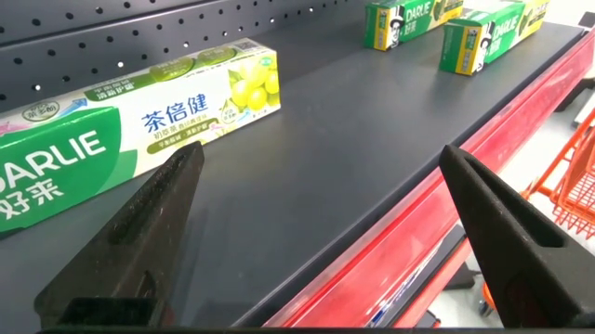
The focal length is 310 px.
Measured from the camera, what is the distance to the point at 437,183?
196mm

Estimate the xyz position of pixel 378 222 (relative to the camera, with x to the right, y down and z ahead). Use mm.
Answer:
(48, 29, 174)

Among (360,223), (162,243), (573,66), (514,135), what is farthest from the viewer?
(573,66)

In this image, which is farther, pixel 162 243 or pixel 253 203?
pixel 253 203

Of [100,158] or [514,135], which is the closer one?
[100,158]

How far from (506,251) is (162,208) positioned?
0.10 metres

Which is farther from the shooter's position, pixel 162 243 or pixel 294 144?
pixel 294 144

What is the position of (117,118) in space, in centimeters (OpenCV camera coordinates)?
(-10.7, -3.3, 18.5)

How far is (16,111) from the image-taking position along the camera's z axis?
0.17 meters

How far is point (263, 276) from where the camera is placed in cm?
15.3

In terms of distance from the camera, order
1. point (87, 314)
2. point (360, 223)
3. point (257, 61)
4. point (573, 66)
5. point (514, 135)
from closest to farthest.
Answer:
point (87, 314) → point (360, 223) → point (257, 61) → point (514, 135) → point (573, 66)

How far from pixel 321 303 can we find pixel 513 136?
0.742 ft

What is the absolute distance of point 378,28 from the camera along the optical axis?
1.120ft

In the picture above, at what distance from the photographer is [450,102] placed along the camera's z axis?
0.27 meters

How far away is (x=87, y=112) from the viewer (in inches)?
6.88

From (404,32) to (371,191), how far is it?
0.26 meters

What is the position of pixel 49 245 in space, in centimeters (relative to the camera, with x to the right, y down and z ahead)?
(-13.8, 4.1, 17.2)

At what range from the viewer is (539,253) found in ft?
0.24

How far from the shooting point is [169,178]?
0.340 feet

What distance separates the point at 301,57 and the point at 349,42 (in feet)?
0.25

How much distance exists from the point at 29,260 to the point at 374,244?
0.19m

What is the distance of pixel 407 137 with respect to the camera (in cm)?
23.1

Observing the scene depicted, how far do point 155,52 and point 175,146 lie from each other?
0.17m
